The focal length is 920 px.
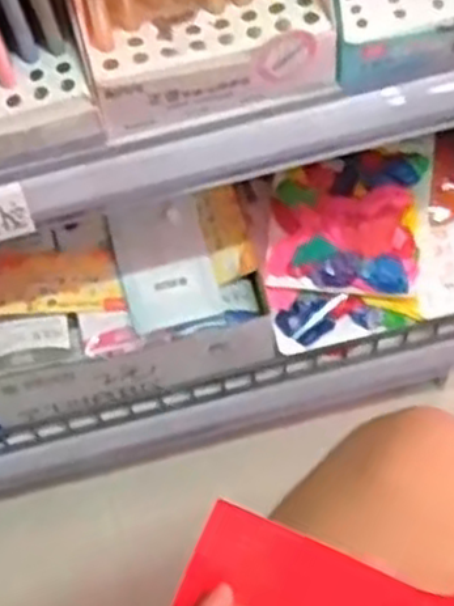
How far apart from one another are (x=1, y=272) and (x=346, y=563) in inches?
21.99

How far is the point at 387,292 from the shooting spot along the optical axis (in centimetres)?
88.8

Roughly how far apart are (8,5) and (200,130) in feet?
0.48

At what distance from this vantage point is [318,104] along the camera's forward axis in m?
0.68

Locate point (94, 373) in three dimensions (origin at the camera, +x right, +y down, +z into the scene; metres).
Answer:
(-0.119, 0.065, 0.834)

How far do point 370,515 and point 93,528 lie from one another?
687mm

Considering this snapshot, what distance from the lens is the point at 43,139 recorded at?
0.64 meters

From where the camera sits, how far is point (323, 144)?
0.71m

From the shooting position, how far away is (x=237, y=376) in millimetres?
890

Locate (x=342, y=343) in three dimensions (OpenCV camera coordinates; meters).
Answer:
(0.112, 0.040, 0.899)

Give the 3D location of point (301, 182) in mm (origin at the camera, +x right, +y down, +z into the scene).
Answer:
(72, -113, 920)

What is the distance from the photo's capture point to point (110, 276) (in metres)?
0.85

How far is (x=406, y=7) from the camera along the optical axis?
2.151ft

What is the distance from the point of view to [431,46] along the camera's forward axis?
2.173ft

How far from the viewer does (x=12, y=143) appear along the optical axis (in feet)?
2.09

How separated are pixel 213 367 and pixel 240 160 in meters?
0.23
